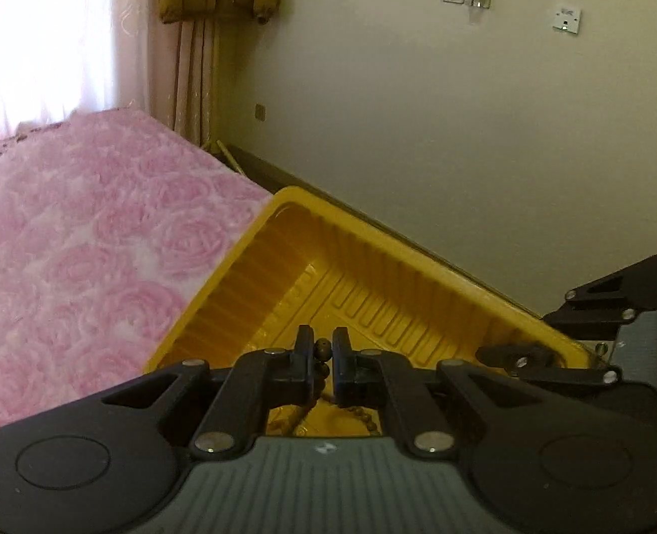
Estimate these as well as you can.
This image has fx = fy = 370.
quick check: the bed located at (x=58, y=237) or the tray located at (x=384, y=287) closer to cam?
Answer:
tray
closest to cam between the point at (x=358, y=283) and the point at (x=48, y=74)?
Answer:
point at (x=358, y=283)
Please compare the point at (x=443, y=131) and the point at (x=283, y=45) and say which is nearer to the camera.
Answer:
point at (x=443, y=131)
